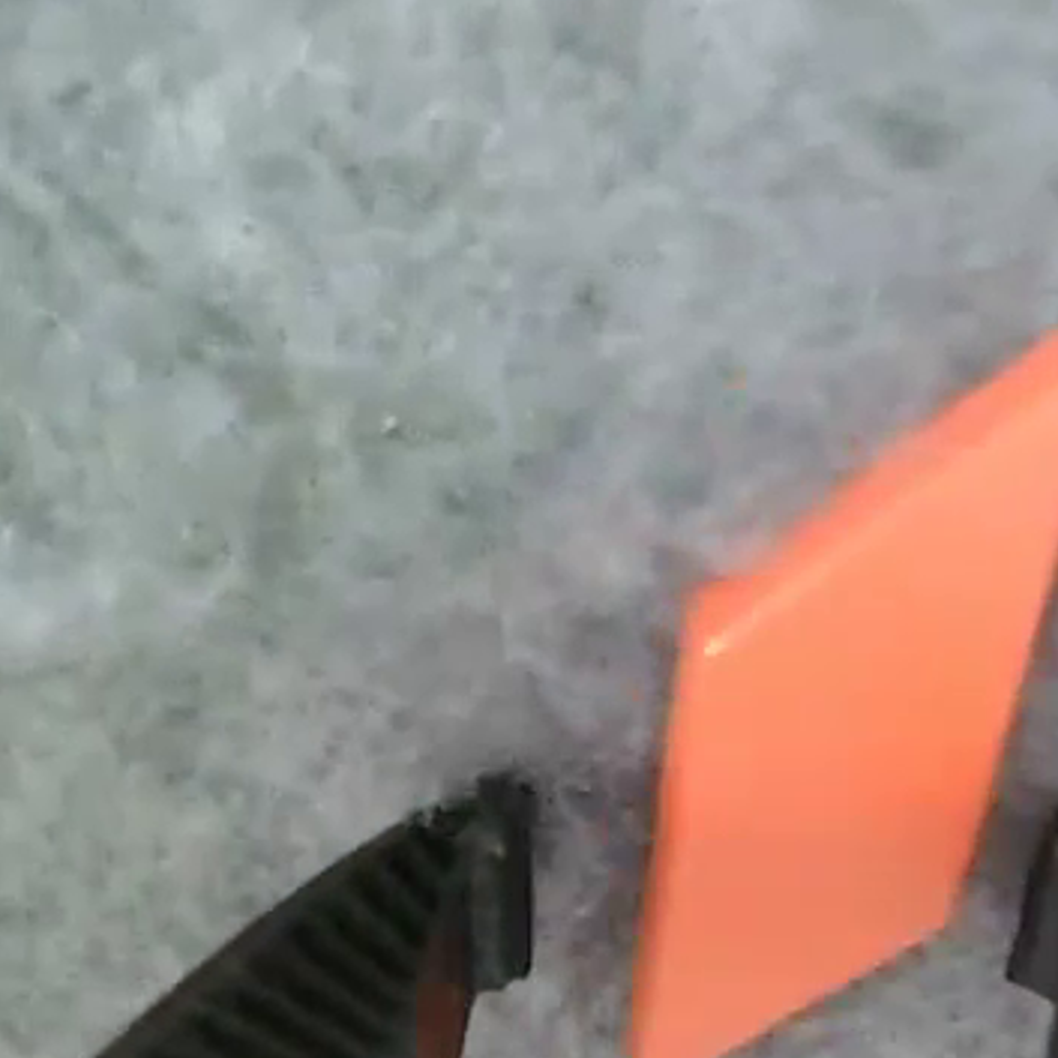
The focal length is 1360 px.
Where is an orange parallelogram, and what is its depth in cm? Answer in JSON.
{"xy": [864, 705], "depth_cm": 11.1}
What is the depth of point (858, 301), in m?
0.100
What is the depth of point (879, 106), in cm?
9.5
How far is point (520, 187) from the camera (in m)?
0.098
